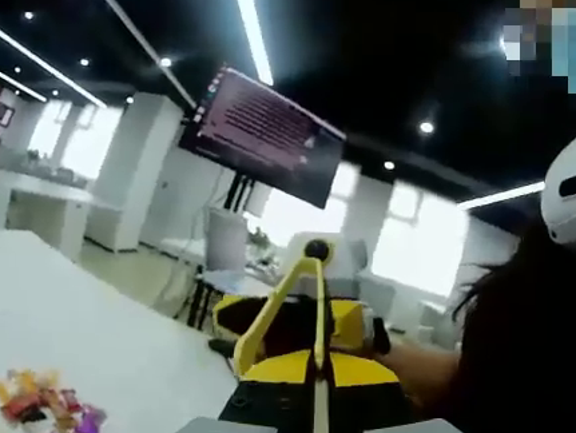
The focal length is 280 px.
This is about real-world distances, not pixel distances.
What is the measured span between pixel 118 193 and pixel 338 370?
14.393 ft

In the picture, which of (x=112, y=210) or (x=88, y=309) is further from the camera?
(x=112, y=210)

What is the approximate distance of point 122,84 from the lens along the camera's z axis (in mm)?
3832

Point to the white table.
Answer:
[2,306]

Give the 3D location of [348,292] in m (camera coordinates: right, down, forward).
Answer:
(0.051, 0.064, 0.231)

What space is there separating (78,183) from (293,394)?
512.8 centimetres

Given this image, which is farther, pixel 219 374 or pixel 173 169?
pixel 173 169

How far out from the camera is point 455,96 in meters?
2.312

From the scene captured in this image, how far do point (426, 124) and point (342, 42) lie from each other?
148.1 cm

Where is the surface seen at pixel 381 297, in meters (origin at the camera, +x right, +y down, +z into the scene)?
(1.120, 0.976, 3.181)

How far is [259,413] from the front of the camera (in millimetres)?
65

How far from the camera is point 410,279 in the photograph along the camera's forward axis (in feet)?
13.652

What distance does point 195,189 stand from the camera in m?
4.780

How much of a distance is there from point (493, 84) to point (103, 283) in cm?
309.9

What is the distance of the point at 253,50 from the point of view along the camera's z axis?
2070 millimetres

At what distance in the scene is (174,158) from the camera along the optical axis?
191.10 inches

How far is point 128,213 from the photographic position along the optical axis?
377.7 centimetres

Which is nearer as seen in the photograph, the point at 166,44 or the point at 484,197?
the point at 166,44
